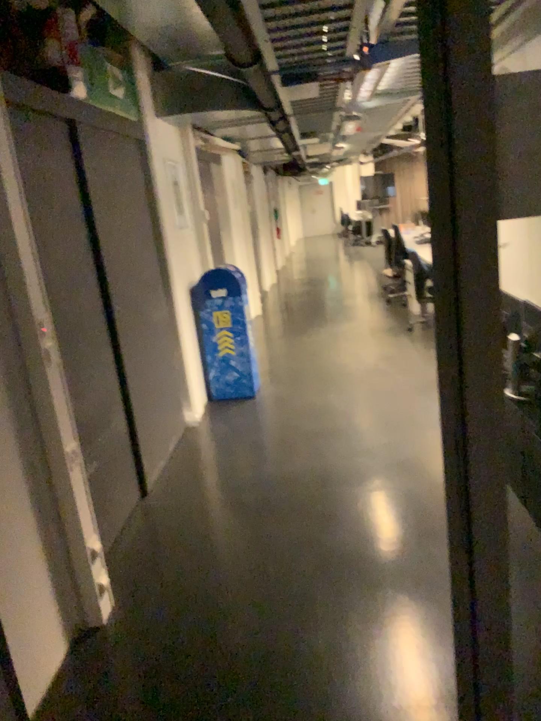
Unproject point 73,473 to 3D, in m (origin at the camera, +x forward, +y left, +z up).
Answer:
(2.23, 0.73, -0.45)

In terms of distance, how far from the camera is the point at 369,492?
3.12 meters

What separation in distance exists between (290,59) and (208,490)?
87.5 inches

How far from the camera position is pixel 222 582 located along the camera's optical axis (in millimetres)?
2520

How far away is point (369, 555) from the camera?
259 cm

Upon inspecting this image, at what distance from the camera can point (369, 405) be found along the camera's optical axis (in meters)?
4.30

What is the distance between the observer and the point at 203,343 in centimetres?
487

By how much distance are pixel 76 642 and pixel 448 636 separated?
1363mm

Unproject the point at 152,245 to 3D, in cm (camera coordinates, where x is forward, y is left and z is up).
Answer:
(394, 77, 70)

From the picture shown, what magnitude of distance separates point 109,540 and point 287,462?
1.19 m

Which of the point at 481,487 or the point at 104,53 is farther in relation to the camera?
the point at 104,53

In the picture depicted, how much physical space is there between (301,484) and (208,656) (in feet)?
4.28

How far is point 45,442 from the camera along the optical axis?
7.06 ft

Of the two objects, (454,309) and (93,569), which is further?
(93,569)

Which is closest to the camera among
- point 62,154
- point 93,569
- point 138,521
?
point 93,569

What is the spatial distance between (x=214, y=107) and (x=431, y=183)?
386 centimetres

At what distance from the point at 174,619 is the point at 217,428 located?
6.75ft

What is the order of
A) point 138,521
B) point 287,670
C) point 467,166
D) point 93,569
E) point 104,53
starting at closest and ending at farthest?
point 467,166 → point 287,670 → point 93,569 → point 138,521 → point 104,53

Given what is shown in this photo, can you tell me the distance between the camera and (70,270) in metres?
2.73

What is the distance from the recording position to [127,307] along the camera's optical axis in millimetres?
3367

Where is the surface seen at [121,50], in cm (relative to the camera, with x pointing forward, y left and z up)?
(360, 88, 180)

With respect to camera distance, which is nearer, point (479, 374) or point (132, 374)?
point (479, 374)

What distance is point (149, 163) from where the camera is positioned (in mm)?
4035
